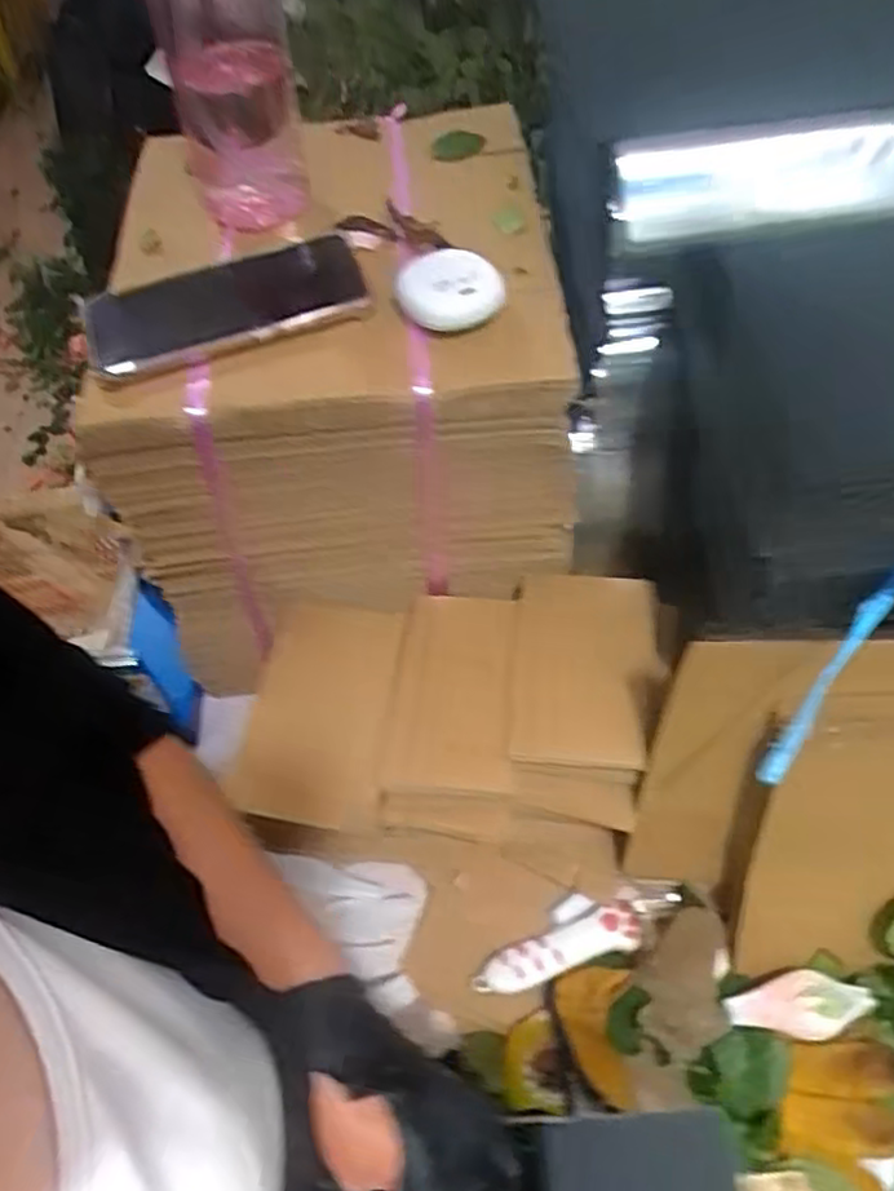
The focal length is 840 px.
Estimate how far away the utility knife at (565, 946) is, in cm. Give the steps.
Opposite edges: (473, 977), (683, 899)
Physical span across the view: about 14.6 cm
Span in the image = sqrt((683 - 473)^2 + (977 - 899)^2) = 224 px
Distance from the camera = focal length * physical span / span in the image = 840 * 14.6 / 224 = 54.8 cm
